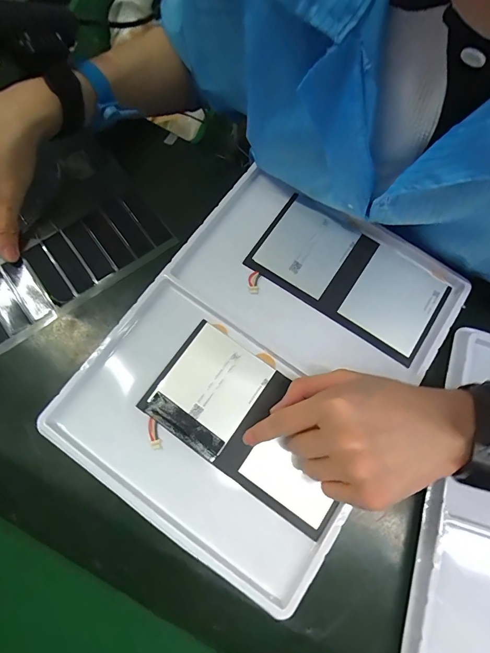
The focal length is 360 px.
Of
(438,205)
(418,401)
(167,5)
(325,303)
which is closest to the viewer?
(418,401)

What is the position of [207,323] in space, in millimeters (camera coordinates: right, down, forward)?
(-33, -3, 316)

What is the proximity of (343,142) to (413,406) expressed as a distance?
0.606 feet

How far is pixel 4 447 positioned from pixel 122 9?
0.813 metres

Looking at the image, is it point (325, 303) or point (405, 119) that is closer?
point (405, 119)

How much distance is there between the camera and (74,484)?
0.287m

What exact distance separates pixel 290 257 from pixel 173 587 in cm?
29.2

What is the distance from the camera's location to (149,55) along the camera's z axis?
1.215 feet

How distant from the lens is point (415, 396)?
0.781 feet

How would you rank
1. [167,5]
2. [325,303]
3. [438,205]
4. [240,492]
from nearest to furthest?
[438,205] < [240,492] < [325,303] < [167,5]

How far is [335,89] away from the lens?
0.221 m

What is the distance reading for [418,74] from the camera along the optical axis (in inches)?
8.23

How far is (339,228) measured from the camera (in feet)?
1.135

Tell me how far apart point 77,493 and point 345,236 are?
0.324 meters

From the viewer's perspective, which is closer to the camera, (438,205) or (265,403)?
(438,205)

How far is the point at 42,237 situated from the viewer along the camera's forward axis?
0.348m

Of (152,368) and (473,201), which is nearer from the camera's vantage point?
(473,201)

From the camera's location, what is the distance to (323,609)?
282 millimetres

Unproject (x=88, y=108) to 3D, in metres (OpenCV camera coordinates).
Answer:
(-0.148, -0.205, 0.338)

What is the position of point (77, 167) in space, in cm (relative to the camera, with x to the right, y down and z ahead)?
(-17.0, -16.1, 36.3)

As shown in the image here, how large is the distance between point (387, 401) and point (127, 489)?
0.206 m

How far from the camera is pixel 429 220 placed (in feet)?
0.907

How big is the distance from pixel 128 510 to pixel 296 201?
0.312m
